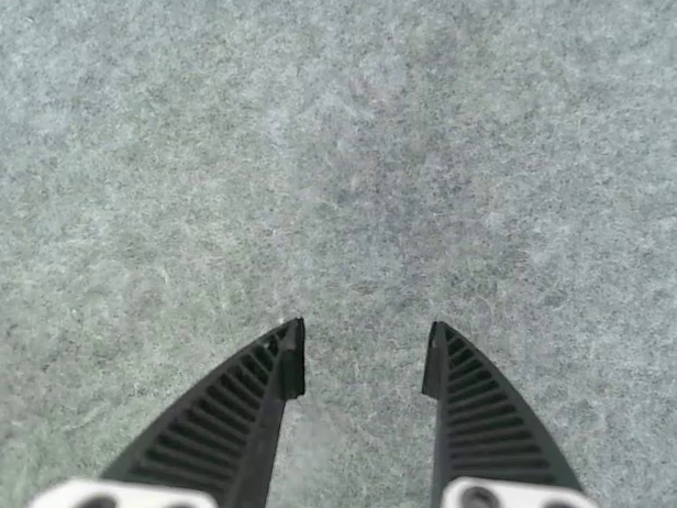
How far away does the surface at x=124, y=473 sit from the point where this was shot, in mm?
80

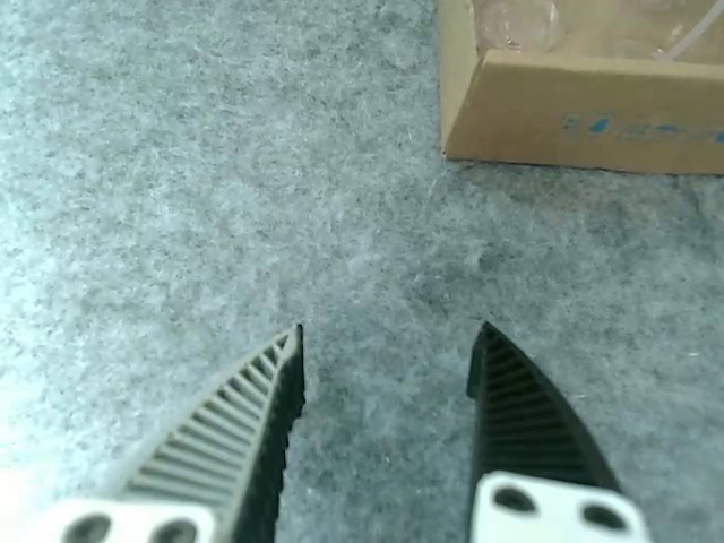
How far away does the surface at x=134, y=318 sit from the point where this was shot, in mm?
179

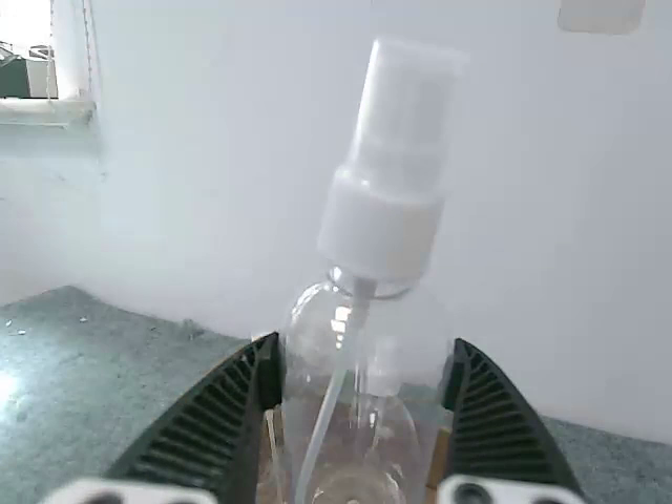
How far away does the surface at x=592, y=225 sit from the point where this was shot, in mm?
430

